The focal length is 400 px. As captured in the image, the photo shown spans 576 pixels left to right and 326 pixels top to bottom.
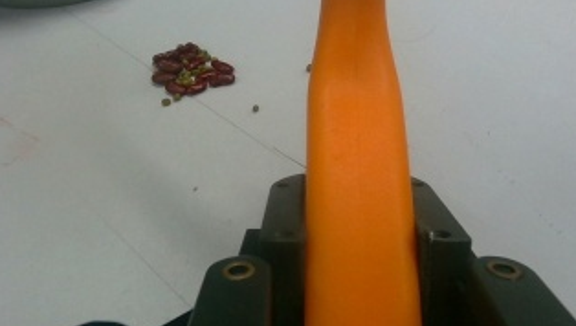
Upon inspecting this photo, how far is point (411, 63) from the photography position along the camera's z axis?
0.283 meters

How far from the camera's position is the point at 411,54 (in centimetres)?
28.9

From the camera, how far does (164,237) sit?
8.11 inches

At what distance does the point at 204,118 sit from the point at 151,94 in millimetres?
45

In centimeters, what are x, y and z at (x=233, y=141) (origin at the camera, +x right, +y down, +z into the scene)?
(-3.2, -1.2, 24.4)

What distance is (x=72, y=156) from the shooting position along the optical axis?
9.54 inches

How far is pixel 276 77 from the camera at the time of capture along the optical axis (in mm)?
278

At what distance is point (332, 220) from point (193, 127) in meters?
0.185

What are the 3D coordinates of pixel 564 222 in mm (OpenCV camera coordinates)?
(145, 31, 198)

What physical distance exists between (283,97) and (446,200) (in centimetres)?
12.2

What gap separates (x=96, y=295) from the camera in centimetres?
18.8

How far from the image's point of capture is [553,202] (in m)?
0.207

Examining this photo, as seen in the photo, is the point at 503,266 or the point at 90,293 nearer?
the point at 503,266

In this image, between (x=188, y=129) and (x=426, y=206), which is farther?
(x=188, y=129)

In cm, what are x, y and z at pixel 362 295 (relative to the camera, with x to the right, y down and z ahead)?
(1.5, 2.6, 7.5)

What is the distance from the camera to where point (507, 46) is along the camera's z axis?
0.952 feet

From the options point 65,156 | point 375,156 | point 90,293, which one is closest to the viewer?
point 375,156

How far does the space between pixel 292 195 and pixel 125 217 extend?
14.7cm

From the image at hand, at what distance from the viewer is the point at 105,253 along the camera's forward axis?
0.202m

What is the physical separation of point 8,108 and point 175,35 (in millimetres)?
122

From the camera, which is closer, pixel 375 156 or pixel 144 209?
pixel 375 156

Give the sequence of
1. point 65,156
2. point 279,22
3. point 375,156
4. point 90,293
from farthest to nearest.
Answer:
1. point 279,22
2. point 65,156
3. point 90,293
4. point 375,156

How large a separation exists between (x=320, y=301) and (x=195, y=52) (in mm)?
249
